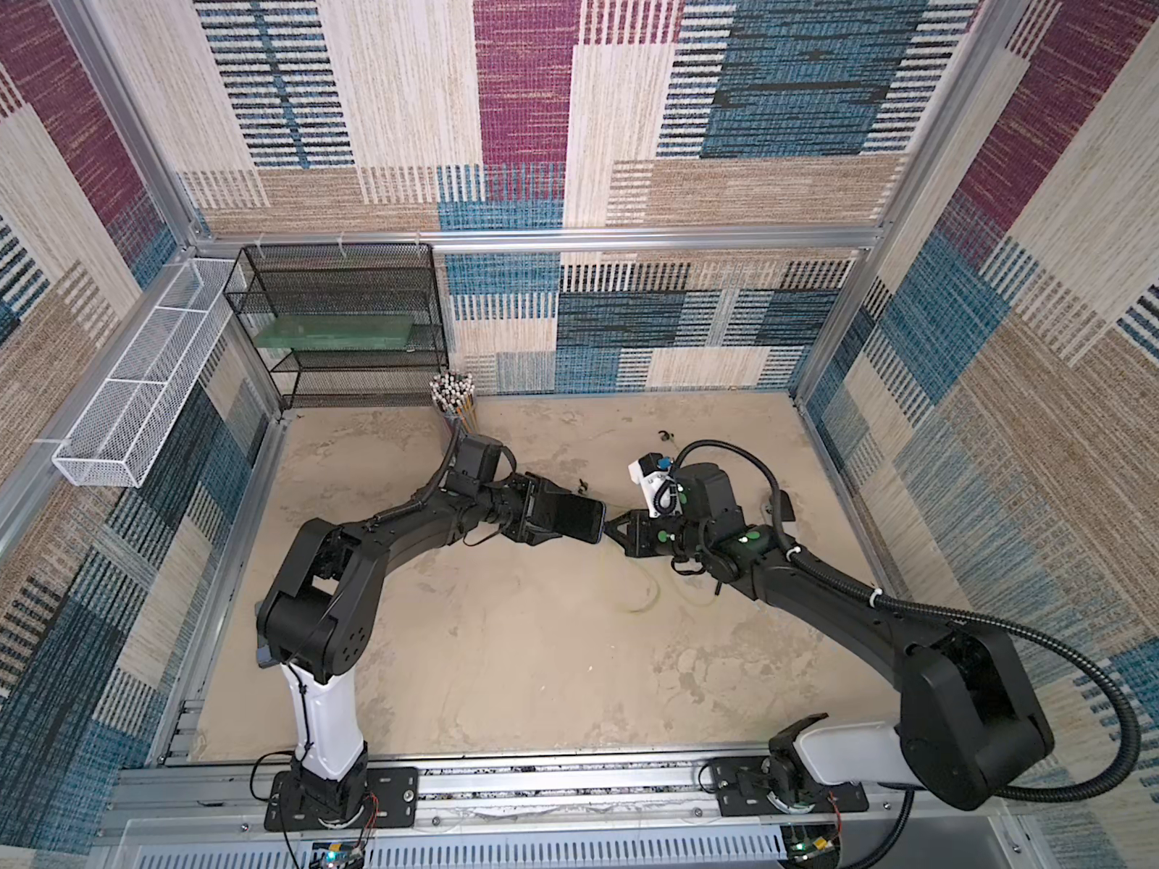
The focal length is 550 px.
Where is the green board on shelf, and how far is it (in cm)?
(277, 332), 104.0 cm
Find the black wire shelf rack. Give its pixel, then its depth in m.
(355, 324), 1.085 m
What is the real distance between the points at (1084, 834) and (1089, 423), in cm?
49.9
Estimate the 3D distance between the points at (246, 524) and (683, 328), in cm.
96.9
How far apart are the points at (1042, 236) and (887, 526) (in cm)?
51.0
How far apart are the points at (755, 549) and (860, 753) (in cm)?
22.0
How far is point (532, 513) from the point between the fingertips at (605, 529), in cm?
12.1
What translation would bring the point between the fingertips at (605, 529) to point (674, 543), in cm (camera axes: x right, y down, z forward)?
7.1, 0.2, -12.5
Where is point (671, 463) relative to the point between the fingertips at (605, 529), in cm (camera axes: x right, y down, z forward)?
8.0, -10.5, -7.9
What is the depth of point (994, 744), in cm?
43.3
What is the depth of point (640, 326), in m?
1.138
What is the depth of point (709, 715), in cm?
82.0
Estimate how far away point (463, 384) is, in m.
0.992
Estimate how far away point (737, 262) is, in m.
1.030
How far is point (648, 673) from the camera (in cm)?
85.4
